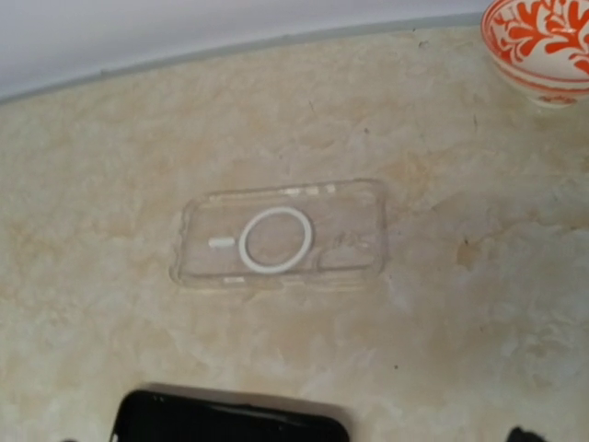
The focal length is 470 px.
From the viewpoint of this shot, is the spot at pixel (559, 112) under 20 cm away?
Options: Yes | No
No
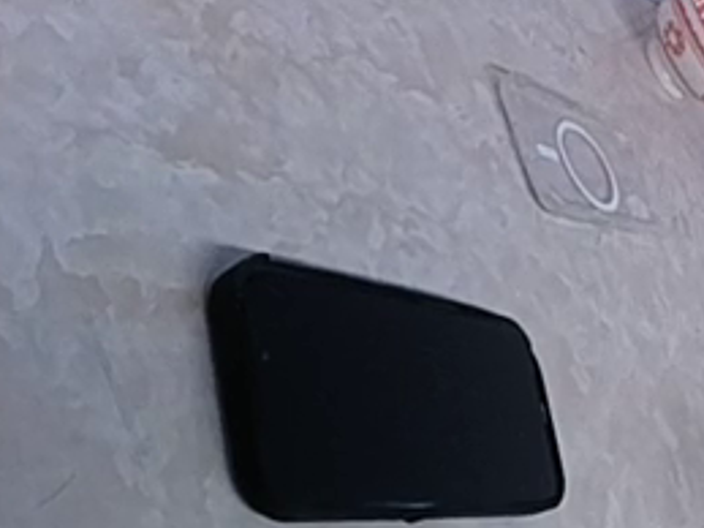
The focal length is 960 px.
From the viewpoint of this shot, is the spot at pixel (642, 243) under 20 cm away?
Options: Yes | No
No
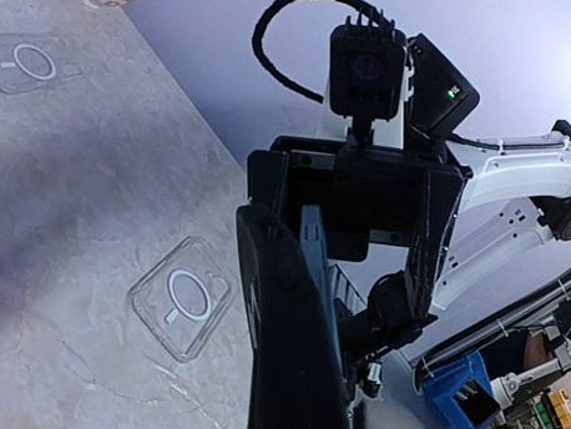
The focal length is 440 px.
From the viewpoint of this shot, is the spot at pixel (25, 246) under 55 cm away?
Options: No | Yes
Yes
